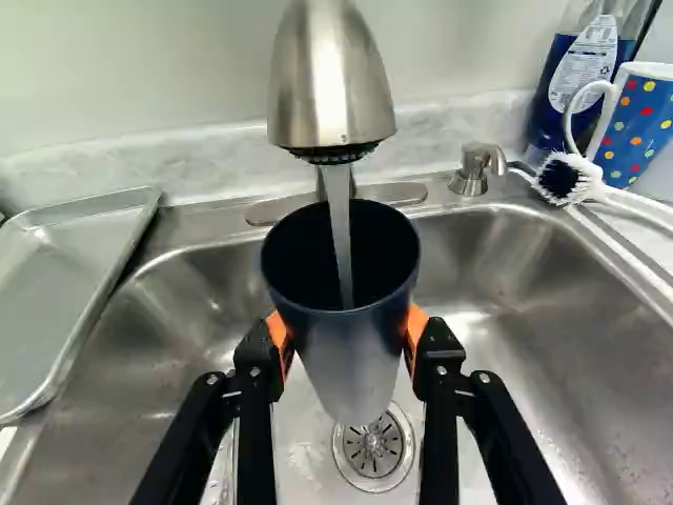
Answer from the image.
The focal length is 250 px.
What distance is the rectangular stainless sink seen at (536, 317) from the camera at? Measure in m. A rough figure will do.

0.36 meters

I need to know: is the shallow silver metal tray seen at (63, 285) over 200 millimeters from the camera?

Yes

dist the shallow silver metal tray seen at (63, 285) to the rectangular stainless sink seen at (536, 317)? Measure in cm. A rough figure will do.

63 centimeters

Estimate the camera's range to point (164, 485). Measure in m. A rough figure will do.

0.08 meters

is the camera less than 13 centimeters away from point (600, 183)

No

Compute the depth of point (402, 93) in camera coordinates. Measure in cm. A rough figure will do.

37 centimeters

